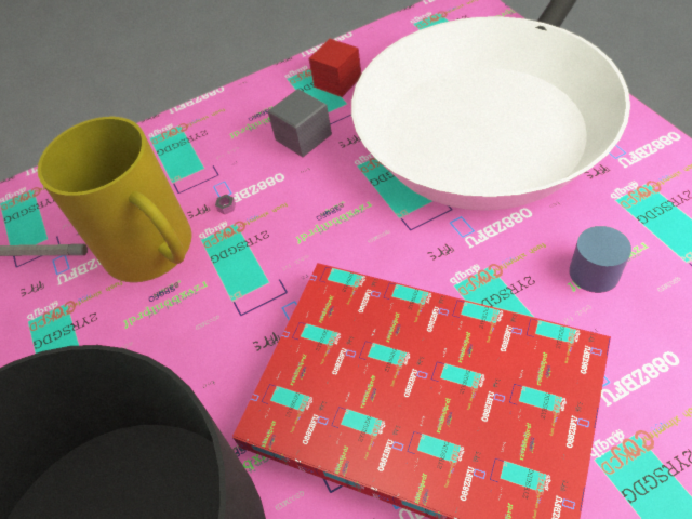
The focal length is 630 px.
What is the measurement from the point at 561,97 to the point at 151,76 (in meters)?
1.50

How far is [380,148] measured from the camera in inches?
22.78

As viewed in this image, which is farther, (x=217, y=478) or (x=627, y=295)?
(x=627, y=295)

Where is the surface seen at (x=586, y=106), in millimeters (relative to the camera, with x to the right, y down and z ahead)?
(224, -142, 587)

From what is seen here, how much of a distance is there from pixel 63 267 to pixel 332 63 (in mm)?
324

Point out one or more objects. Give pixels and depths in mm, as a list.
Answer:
- pan (491, 109): 609 mm
- pencil (18, 250): 565 mm
- mug (119, 200): 464 mm
- block (335, 67): 624 mm

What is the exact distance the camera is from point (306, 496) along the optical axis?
0.42 m

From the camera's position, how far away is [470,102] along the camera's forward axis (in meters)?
0.62

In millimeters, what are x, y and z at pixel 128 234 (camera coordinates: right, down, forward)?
(-172, -20, 490)

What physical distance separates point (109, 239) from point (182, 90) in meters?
1.40

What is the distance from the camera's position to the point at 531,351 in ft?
1.43

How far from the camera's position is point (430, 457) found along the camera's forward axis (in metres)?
0.40

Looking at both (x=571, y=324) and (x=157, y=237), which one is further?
(x=157, y=237)

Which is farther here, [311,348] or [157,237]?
[157,237]

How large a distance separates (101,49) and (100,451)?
1802 mm

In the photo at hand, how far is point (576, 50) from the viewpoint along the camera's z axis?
596 millimetres

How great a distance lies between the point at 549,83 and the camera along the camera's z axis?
0.62 meters

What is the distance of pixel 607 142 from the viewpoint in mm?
525
